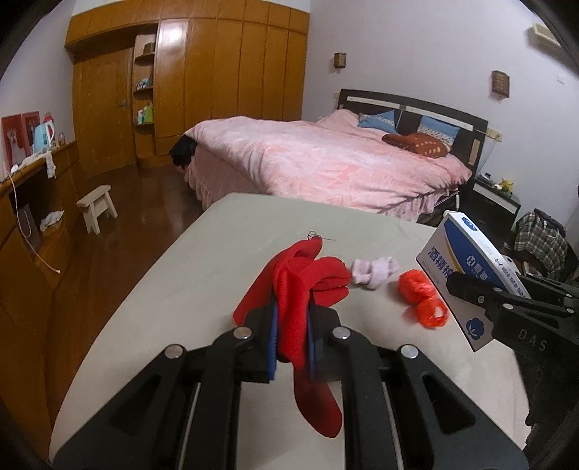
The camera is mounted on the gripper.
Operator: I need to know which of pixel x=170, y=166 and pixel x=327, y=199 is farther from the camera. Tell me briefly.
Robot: Probably pixel x=170, y=166.
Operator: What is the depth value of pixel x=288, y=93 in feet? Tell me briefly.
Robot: Looks like 10.0 feet.
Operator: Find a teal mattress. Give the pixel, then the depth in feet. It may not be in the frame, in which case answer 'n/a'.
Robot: n/a
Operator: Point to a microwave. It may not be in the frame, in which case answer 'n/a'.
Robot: n/a
